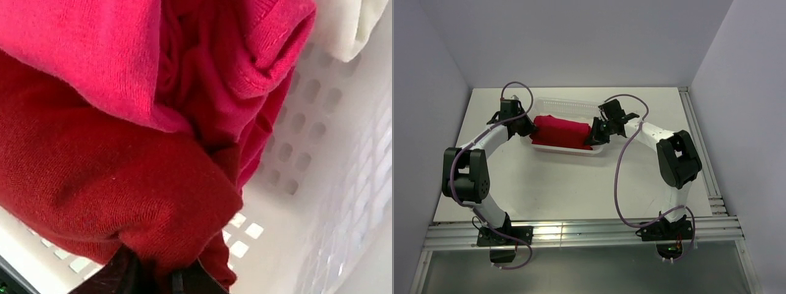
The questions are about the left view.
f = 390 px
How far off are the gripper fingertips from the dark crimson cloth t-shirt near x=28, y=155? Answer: about 2.2 inches
